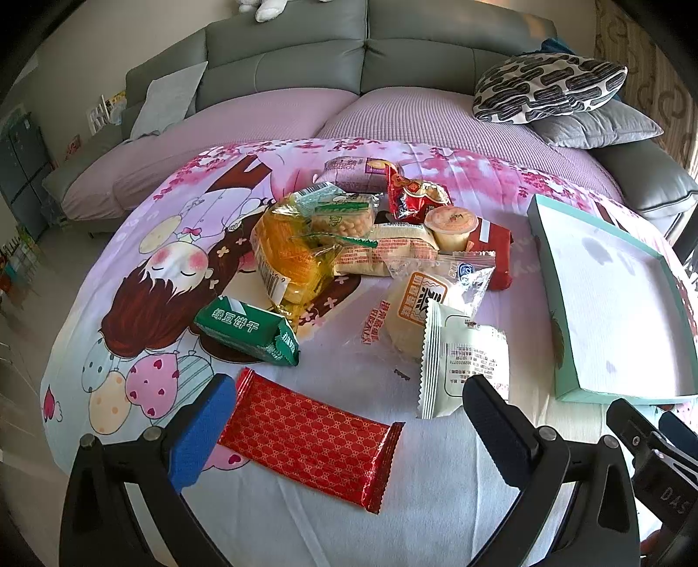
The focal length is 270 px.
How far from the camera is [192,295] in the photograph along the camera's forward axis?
220 mm

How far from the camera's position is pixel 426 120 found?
425 millimetres

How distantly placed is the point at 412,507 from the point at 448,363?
3.60 inches

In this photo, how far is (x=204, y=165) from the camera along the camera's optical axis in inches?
14.41

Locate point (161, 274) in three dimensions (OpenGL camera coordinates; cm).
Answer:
(-19.6, 2.8, -23.2)

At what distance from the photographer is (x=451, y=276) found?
15.5cm

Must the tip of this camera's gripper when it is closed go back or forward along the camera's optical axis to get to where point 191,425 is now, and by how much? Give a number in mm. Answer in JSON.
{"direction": "back", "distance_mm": 62}

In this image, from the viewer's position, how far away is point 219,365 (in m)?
0.181

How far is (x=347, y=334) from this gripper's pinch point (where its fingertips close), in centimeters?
6.2

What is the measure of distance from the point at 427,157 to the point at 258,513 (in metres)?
0.433

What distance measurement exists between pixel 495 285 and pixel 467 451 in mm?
130

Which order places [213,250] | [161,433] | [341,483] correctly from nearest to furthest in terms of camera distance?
[161,433] < [341,483] < [213,250]

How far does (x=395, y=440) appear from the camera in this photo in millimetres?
143

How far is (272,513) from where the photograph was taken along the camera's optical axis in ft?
0.397

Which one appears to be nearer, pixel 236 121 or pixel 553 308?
pixel 553 308

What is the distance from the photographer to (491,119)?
40.5 centimetres

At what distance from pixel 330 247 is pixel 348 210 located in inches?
1.26

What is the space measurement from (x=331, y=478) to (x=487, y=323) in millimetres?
156

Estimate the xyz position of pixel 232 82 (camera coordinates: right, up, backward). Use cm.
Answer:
(-47.4, 89.4, -75.1)

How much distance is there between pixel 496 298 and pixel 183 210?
1.195 feet

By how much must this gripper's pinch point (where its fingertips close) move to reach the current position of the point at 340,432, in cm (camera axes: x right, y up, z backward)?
(-0.4, -4.4, -1.6)

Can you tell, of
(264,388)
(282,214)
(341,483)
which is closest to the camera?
(341,483)

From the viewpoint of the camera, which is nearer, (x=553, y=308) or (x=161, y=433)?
(x=161, y=433)

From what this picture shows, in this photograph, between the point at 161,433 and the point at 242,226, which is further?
the point at 242,226

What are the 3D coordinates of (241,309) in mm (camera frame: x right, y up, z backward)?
(-67, -6, -162)

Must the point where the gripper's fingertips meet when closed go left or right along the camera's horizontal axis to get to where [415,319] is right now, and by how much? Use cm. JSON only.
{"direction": "right", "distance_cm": 3.9}

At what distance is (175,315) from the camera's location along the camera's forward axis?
0.206 metres
